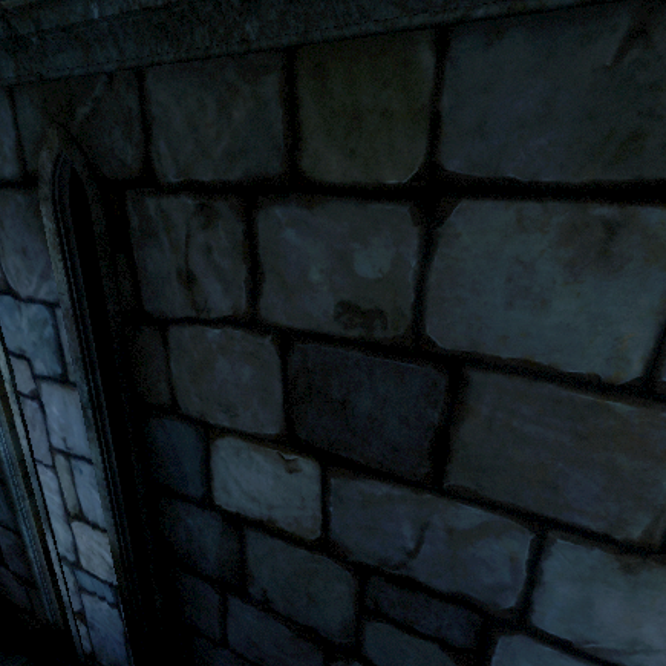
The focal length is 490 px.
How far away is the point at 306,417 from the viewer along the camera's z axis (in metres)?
1.76

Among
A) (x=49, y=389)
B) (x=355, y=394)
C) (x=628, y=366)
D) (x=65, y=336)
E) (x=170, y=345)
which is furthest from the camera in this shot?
(x=49, y=389)

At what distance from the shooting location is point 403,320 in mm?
1505

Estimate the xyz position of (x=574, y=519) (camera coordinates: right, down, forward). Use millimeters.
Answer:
(697, 550, 1439)

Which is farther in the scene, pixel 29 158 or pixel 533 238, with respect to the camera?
pixel 29 158

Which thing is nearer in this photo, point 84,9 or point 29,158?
point 84,9

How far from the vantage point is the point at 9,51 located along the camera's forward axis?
6.07ft

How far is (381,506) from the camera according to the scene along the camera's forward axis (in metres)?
1.72

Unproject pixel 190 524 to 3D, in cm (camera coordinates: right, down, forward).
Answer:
(-69, 93, 224)

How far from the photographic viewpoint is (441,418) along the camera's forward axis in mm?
1535

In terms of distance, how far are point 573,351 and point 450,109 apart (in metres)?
0.69

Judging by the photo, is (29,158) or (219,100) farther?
(29,158)

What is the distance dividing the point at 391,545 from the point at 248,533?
679 mm

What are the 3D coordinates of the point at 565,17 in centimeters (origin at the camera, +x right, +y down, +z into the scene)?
(49, -66, 117)

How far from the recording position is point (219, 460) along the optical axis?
6.65 feet

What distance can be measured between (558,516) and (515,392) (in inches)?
15.9

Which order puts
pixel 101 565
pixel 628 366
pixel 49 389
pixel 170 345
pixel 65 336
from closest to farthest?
pixel 628 366 → pixel 170 345 → pixel 65 336 → pixel 49 389 → pixel 101 565

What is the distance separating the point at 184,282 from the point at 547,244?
3.98ft

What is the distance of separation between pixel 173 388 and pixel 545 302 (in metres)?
1.44

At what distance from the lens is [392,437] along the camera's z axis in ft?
5.34

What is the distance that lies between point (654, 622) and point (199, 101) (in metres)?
2.08

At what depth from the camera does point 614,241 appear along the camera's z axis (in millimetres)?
1237

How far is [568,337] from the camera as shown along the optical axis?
1328mm
